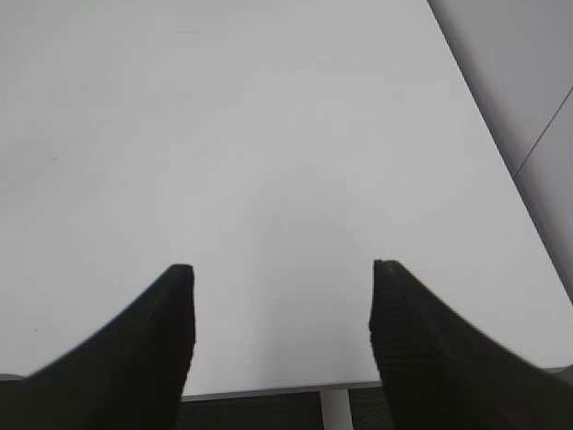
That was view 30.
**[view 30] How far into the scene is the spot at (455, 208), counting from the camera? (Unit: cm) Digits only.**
42.4

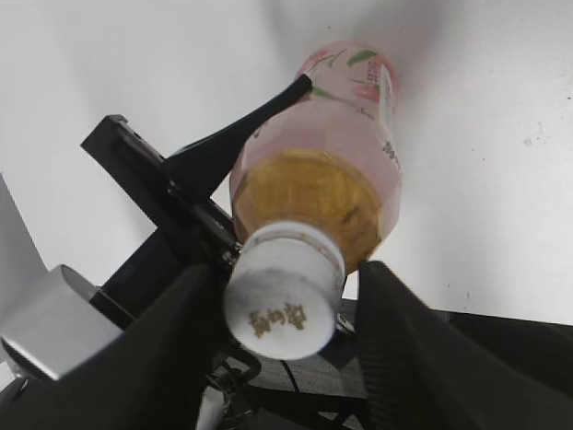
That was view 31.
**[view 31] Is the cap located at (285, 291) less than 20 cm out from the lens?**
yes

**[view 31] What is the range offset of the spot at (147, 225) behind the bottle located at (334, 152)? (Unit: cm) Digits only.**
38.4

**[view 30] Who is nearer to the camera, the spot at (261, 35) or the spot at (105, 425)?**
spot at (105, 425)

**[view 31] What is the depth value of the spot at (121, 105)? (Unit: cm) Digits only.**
44.3

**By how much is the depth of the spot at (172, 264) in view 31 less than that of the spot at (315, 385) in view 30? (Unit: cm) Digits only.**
13.9

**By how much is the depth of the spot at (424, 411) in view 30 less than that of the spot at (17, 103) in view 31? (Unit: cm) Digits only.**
45.7

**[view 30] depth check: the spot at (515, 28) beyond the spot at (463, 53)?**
no

